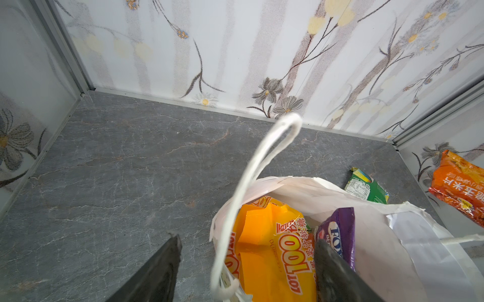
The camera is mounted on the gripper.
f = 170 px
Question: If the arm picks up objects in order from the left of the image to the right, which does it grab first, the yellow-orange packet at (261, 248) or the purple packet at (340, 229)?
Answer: the yellow-orange packet

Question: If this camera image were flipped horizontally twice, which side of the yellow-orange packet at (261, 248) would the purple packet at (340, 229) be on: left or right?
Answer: right

